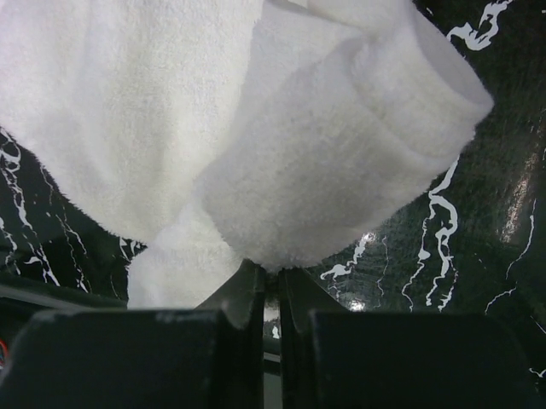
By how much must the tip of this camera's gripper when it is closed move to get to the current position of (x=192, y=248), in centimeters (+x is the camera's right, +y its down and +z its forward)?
(-3.8, 0.0, 0.9)

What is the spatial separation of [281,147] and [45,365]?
0.088 meters

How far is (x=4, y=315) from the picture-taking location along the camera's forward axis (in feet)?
1.213

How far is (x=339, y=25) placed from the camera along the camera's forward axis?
13.3cm

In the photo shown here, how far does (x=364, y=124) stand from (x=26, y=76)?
0.655 feet

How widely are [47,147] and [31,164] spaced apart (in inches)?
3.72

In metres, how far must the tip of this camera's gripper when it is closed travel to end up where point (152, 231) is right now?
0.096

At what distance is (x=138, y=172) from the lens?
0.194 metres

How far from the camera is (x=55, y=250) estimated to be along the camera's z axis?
30.8cm

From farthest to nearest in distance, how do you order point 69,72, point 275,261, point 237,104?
1. point 69,72
2. point 237,104
3. point 275,261

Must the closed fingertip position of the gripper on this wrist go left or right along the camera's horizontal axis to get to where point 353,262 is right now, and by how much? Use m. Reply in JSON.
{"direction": "right", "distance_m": 0.055}

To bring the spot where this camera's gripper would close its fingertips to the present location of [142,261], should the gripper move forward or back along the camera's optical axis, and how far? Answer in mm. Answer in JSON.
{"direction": "forward", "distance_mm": 32}

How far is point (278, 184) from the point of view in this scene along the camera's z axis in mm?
110

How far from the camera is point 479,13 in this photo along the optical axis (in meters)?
0.158

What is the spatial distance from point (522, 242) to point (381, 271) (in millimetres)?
84

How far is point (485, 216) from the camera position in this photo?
0.195 m

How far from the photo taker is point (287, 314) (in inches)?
2.90

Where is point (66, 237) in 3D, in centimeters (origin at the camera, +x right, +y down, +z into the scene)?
(-18.9, 2.6, 29.7)

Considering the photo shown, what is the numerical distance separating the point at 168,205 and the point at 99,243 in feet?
0.430

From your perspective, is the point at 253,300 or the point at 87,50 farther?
the point at 87,50

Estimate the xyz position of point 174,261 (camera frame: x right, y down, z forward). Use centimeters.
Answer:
(-5.0, 2.6, 16.5)

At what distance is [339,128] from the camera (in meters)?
0.106

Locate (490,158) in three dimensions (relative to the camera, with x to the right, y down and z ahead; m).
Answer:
(0.118, -0.027, 0.182)

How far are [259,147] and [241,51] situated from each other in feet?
0.236

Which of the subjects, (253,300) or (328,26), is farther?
(328,26)

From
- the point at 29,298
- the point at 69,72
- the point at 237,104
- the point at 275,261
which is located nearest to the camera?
the point at 275,261
